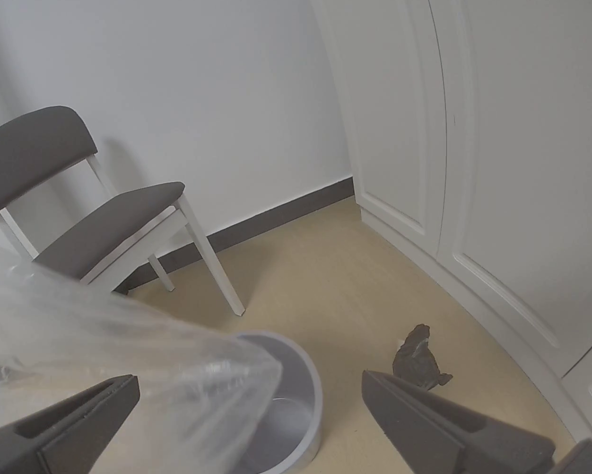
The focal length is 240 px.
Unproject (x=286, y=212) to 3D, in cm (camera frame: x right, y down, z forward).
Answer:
(-3.9, -10.6, 107.5)

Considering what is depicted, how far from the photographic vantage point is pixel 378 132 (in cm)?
63.5

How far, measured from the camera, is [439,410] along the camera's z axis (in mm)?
59

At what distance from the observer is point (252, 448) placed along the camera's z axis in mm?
394

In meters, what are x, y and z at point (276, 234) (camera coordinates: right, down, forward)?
(-0.081, -0.009, 1.043)

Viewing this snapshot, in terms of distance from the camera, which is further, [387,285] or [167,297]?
[167,297]

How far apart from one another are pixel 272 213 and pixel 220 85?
1.781 ft

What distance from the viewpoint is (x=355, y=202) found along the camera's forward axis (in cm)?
111.1

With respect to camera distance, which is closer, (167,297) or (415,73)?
(415,73)

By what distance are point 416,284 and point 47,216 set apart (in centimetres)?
121.8

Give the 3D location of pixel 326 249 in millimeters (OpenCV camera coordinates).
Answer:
(110, 44, 890)

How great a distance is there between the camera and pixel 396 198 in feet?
2.271

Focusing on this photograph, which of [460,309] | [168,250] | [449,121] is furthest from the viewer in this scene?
[168,250]

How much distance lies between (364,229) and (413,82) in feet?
1.869

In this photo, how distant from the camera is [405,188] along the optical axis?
24.91 inches

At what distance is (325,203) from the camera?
1123 millimetres

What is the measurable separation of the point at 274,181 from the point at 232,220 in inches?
9.24

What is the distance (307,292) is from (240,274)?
0.277 metres

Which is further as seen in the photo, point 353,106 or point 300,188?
point 300,188

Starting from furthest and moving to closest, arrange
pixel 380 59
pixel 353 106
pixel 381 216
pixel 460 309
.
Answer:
pixel 381 216 → pixel 353 106 → pixel 460 309 → pixel 380 59

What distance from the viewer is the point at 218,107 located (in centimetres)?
78.5

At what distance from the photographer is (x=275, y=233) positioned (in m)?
1.051

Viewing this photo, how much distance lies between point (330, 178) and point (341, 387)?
0.831 metres
